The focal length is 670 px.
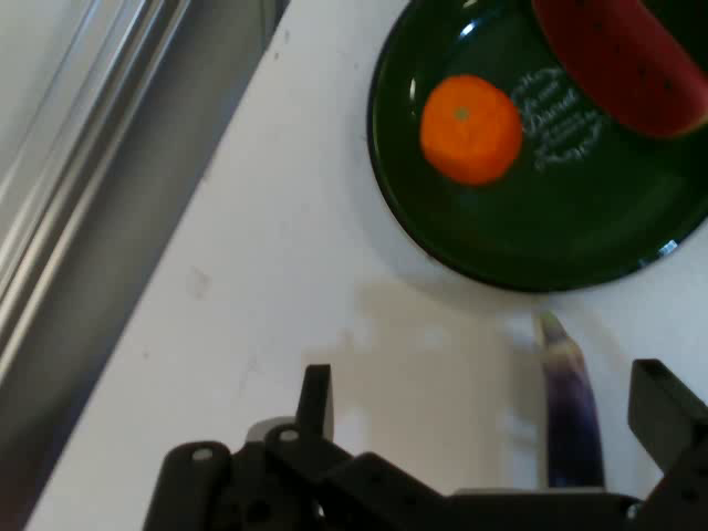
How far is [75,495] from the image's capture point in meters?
0.54

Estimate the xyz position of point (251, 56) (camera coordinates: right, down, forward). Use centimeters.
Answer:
(-11.6, -23.4, 75.6)

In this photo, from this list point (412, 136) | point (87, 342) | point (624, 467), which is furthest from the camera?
point (87, 342)

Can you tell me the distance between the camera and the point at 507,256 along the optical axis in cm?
43.5

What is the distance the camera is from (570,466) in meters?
0.37

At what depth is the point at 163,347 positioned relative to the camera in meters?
0.52

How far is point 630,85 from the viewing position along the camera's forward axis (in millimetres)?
387

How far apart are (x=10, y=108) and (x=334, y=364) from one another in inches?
14.26

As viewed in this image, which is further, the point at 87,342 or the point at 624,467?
the point at 87,342

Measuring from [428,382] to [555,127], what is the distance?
0.19 metres

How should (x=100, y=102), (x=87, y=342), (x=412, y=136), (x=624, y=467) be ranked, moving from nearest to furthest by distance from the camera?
1. (x=624, y=467)
2. (x=412, y=136)
3. (x=100, y=102)
4. (x=87, y=342)

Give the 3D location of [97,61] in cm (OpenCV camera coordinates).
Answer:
(-21.4, -16.9, 56.2)

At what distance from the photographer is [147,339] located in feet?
1.72

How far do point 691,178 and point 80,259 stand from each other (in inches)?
19.73

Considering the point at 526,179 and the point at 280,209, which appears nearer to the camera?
the point at 526,179

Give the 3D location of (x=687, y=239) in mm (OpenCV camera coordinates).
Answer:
(201, -15, 408)

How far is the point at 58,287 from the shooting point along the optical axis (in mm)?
600

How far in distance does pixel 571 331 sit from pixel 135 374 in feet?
1.07

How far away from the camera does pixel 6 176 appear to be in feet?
1.86

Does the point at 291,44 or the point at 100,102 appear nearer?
the point at 291,44

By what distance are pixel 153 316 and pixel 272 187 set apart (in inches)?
5.51

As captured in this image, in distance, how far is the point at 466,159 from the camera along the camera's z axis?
16.03 inches

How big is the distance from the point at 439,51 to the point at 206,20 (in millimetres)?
294
